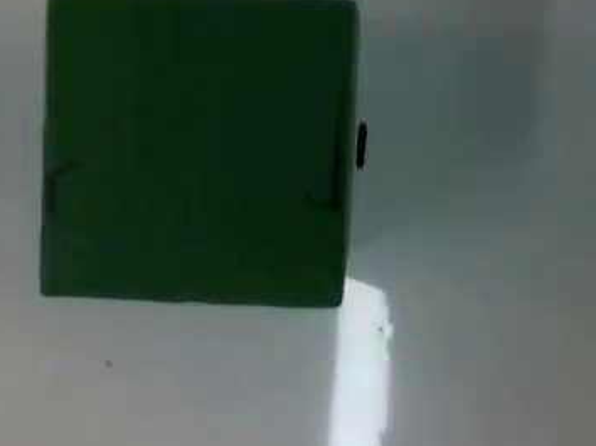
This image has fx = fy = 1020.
Query: What's the distance from my viewpoint to the surface at 83,265? (Unit: centimeters) Round it. Number only.
Result: 17
Query: depth from camera for the green cube at 199,145
(Unit: centimeters) Round it. Number only.
Result: 17
Query: What's the distance from my viewpoint to the surface at 7,2? (Unit: centimeters) Round it. Number only.
Result: 22
Query: Camera-to-surface at 17,46 range? (Unit: centimeters) Round it. Number only.
Result: 22
Query: Give me the depth of the surface at 393,174. (Unit: centimeters) Round it. Number only.
Result: 22
